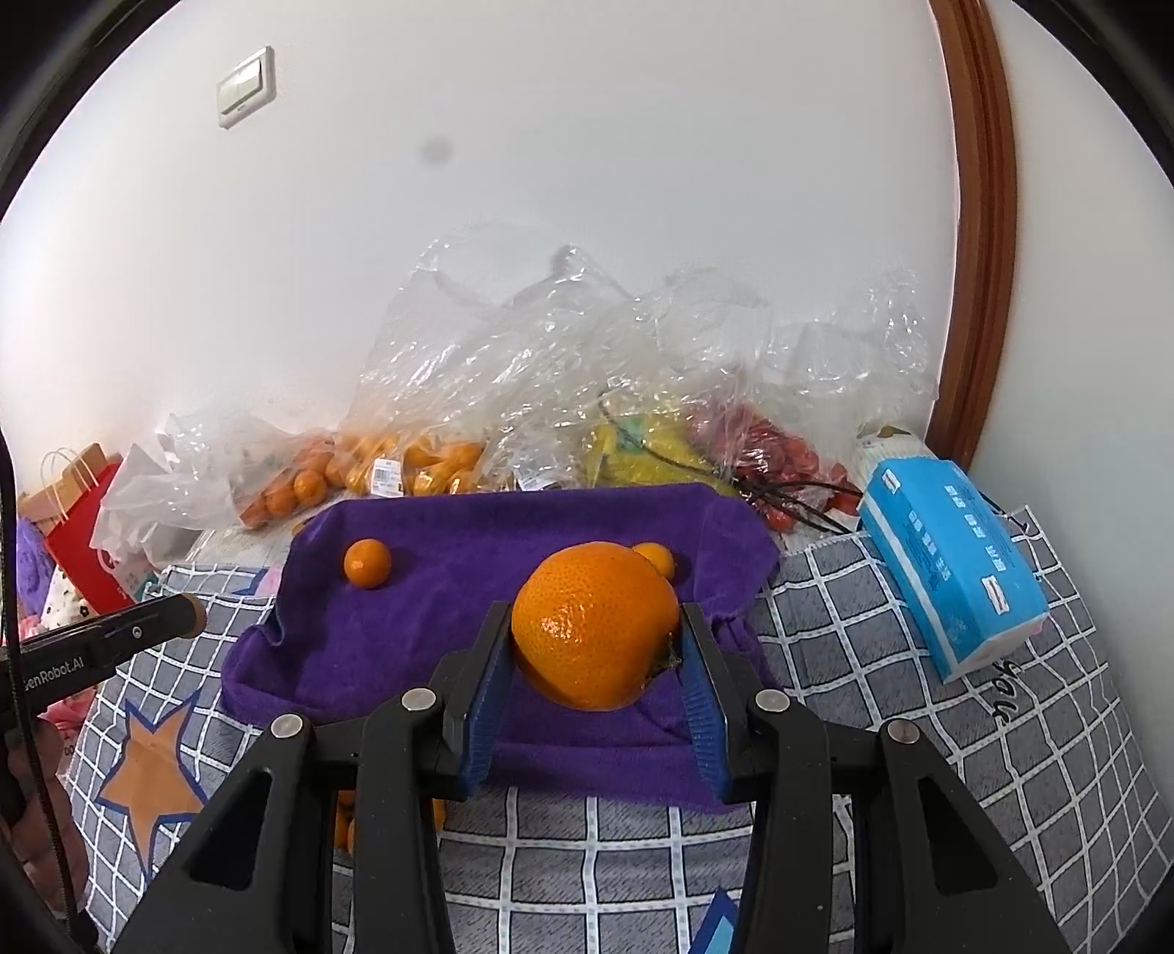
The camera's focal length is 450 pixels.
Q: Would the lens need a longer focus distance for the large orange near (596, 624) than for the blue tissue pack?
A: no
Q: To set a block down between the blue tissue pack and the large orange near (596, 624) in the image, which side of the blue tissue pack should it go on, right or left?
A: left
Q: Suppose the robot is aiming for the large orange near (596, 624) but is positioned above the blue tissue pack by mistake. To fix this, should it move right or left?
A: left
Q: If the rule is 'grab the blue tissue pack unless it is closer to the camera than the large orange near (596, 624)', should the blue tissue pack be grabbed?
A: yes
